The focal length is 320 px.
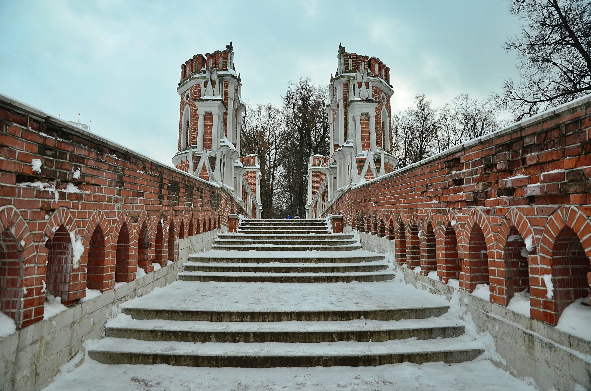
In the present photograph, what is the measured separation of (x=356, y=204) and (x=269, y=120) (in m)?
24.4

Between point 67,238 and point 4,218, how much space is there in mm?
823

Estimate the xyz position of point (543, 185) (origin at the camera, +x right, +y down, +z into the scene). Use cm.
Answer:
(206, -8, 266)

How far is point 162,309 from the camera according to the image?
3.97 meters

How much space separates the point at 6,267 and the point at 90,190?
1.06m

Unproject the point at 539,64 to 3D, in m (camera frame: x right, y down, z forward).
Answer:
(7.37, -3.95, 9.70)

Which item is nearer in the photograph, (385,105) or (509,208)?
(509,208)

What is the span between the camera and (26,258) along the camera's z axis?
2.53 m

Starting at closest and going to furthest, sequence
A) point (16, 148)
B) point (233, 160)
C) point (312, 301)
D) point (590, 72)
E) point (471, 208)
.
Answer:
point (16, 148), point (471, 208), point (312, 301), point (590, 72), point (233, 160)

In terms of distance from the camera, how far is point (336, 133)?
55.2 feet

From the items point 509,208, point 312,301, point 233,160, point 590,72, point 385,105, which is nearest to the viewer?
point 509,208

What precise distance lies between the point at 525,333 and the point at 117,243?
459 centimetres

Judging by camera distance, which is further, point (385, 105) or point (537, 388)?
point (385, 105)

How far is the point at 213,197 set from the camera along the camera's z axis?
841cm

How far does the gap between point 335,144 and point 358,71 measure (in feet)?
16.6

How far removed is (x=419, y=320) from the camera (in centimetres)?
396

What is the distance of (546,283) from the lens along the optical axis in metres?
2.64

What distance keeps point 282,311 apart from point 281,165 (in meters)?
26.1

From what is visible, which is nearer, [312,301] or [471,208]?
[471,208]

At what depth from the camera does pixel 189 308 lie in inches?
160

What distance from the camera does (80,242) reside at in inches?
126

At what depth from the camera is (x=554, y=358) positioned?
2.50 m

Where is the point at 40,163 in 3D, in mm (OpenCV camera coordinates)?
(-2138, -268, 2689)
